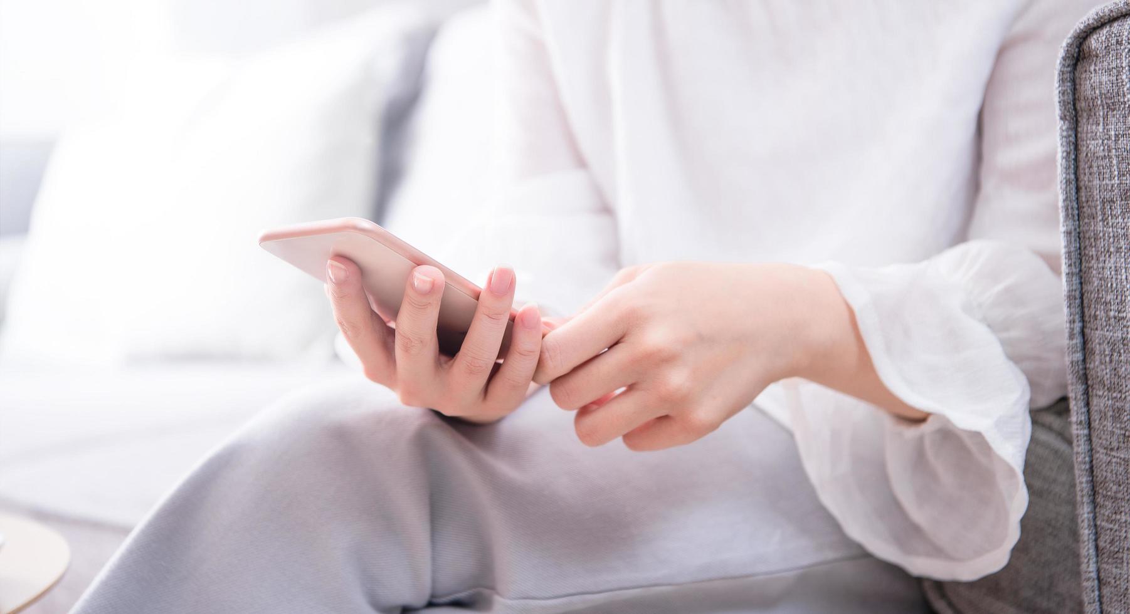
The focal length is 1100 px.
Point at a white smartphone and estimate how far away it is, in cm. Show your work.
Pixel: (379, 270)
Edge pixels: (266, 232), (510, 331)
Apparent size = sqrt((510 - 266)**2 + (331 - 232)**2) = 263 px
Real size ~ 12.5 cm
Depth = focal length * real size / apparent size = 1100 * 12.5 / 263 = 52.3 cm
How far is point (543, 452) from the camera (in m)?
0.645
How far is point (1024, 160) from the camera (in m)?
0.688
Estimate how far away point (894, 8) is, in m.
0.756
